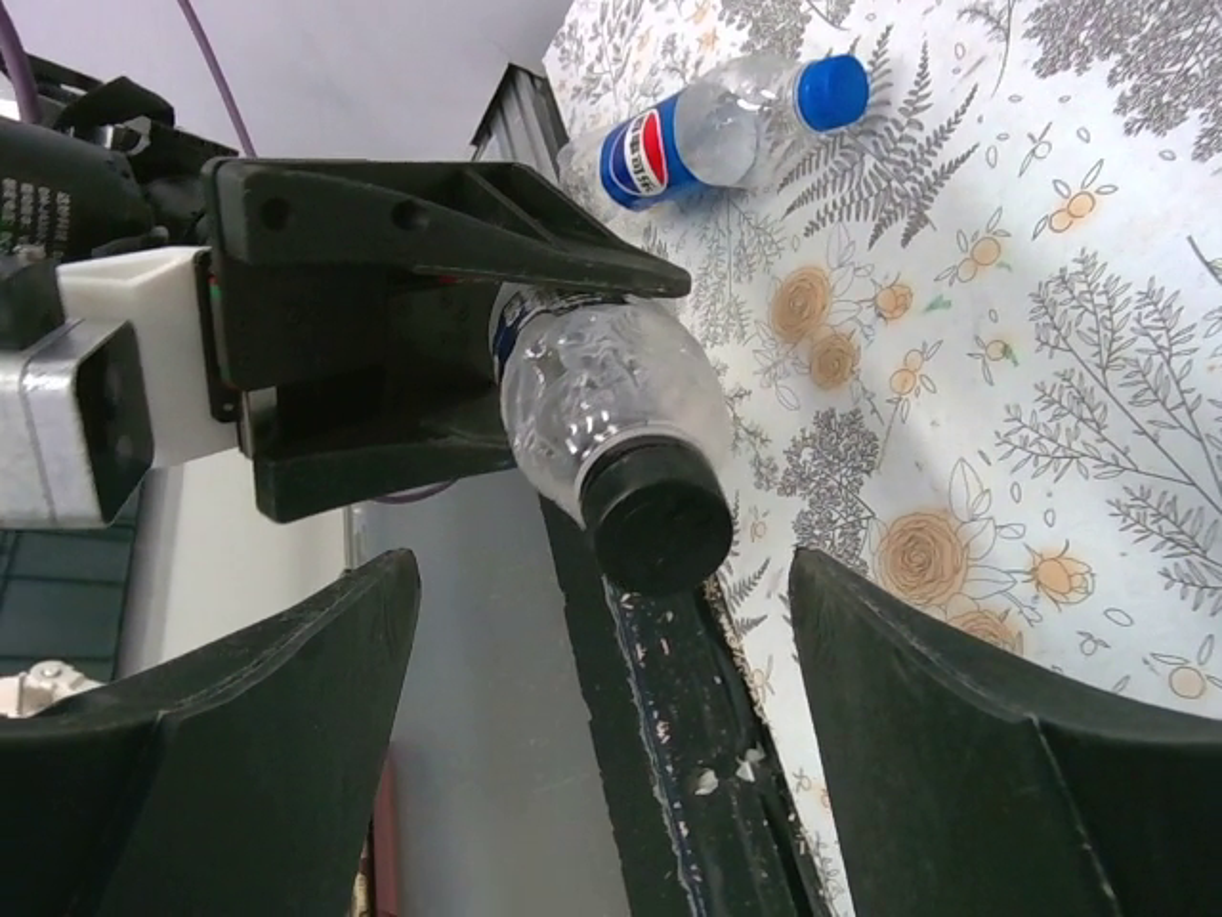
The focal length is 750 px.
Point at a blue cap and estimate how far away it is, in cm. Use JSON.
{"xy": [833, 85], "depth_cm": 33.1}
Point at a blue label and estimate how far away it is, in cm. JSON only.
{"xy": [642, 172], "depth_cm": 42.9}
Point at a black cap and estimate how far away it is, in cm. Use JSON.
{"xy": [655, 514], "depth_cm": 14.6}
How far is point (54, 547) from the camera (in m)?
2.133
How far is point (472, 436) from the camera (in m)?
0.232
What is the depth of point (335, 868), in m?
0.103
